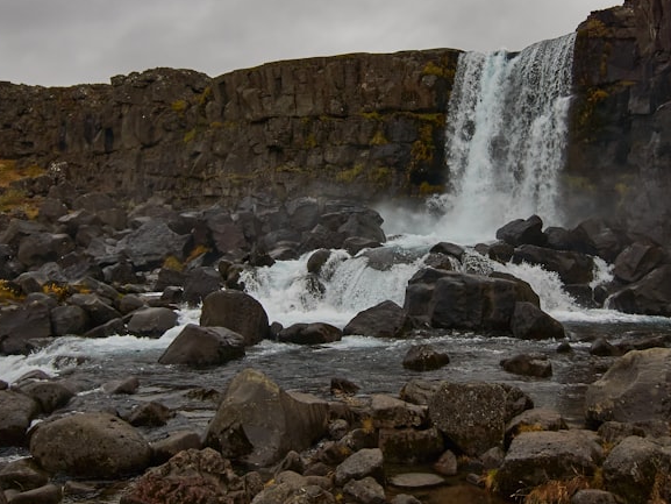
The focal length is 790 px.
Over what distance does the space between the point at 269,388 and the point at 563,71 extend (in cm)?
3791

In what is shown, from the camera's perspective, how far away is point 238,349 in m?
21.8

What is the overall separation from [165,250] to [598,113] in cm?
2488

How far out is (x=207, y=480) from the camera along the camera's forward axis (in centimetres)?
996

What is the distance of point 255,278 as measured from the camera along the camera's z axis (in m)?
33.1

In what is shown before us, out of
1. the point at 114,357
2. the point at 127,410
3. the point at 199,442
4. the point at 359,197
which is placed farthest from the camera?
the point at 359,197

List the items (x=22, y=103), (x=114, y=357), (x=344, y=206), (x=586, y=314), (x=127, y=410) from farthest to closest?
(x=22, y=103), (x=344, y=206), (x=586, y=314), (x=114, y=357), (x=127, y=410)

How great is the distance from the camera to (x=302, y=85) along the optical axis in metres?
58.1

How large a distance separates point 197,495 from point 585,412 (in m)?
6.66

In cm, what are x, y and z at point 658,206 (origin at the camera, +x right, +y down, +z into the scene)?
(1569, -218, 3711)

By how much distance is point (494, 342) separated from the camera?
23553 millimetres

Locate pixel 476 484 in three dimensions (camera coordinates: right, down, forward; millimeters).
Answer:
(1885, 3080, 10634)

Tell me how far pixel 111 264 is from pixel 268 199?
22.0 meters

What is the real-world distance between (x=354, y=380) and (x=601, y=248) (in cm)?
2086

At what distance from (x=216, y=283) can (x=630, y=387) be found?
21.6 metres

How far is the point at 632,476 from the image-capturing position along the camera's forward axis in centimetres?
907

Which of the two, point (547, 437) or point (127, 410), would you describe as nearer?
point (547, 437)

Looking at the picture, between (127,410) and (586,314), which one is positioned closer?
(127,410)

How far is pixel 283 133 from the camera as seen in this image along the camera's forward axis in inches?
2313

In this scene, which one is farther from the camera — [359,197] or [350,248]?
[359,197]

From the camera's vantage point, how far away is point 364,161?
55.0 metres

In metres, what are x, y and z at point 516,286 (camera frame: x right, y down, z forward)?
(6.16, 1.17, 26.45)

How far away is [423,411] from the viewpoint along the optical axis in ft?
41.0
